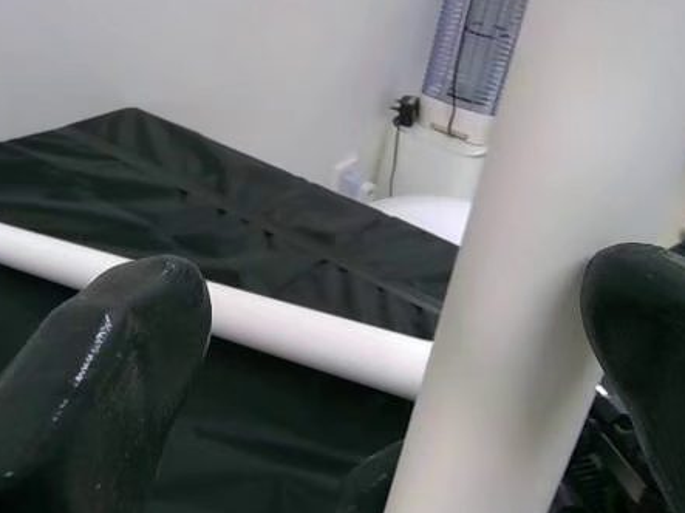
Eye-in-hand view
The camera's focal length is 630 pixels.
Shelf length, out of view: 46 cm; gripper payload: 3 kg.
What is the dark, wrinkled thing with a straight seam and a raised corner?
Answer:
It looks like a black fabric sheet or cover.
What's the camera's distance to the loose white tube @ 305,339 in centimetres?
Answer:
36.5 centimeters
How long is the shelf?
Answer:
46 cm
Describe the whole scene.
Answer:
Two dark, rounded gripper fingers reach in from the left and right edges, with a thick white tube standing at a slant between them. Another white tube runs across black fabric behind. Further back are a pale wall and a white object with a clear, bluish ribbed upper part and a black plug and cord.
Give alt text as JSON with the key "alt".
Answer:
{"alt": "Wrist camera view of dark gripper fingers near white tubes, with black fabric and a pale wall behind."}
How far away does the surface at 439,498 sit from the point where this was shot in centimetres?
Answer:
11.8 centimeters
